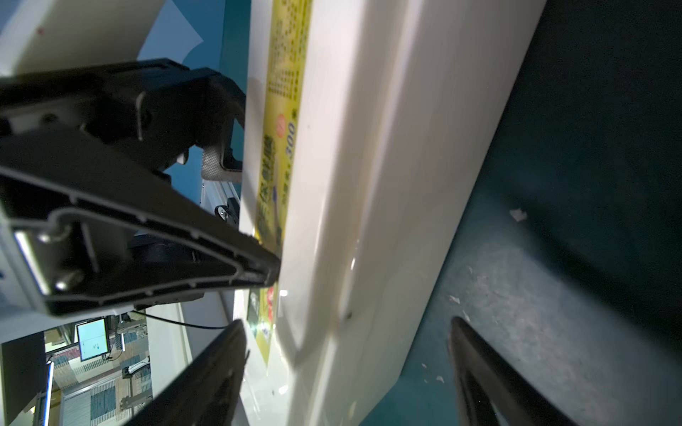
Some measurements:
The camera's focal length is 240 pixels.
**Quick one: the surface at (325, 157) or the surface at (523, 126), which is farther out from the camera? Return JSON.**
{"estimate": "surface at (523, 126)"}

**What distance is the surface at (580, 395) from the camera at (cm)? Return JSON.**
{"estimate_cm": 10.3}

**How far apart, point to point, are the surface at (325, 157) and the surface at (523, 126) (cm)? Return JSON.**
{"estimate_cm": 10.2}

**Estimate the camera's range to the surface at (224, 281). Answer in cm. Return JSON.**
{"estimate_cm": 9.8}

**what depth is the surface at (584, 331) at
Answer in cm. Return JSON.**
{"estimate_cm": 10.0}

